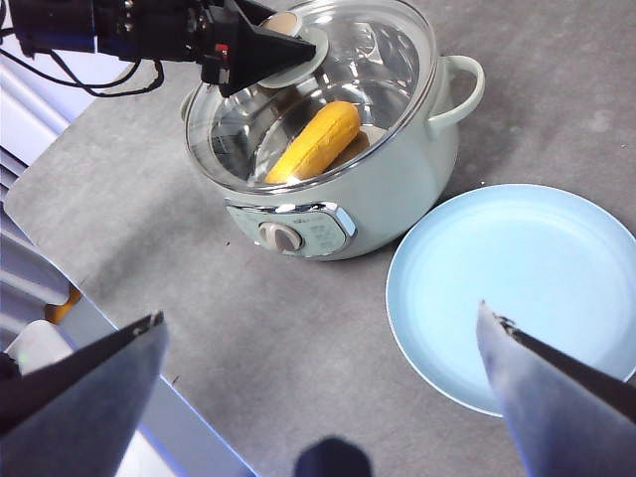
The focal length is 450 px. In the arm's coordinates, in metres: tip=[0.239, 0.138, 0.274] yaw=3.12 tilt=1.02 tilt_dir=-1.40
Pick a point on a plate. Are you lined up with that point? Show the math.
Plate: pixel (517, 289)
Going straight down, the gripper lands at: (430, 466)
Gap right in the image ~ 0.091 m
Gap up in the image ~ 0.128 m
Image right, in the arm's axes = (cos(yaw), sin(yaw)) = (cos(3.12), sin(3.12)) = (-1.000, 0.022)
Image up, in the arm's axes = (-sin(yaw), cos(yaw)) = (-0.022, -1.000)
Move = gap right * image right + gap up * image up = 0.091 * (-1.000, 0.022) + 0.128 * (-0.022, -1.000) = (-0.094, -0.126) m
Goal = tip + move = (0.239, 0.138) + (-0.094, -0.126) = (0.145, 0.012) m
Length of the move = sqrt((-0.094)**2 + (-0.126)**2) = 0.157 m
Lined up (within 0.02 m)? 0.157 >= 0.02, so no
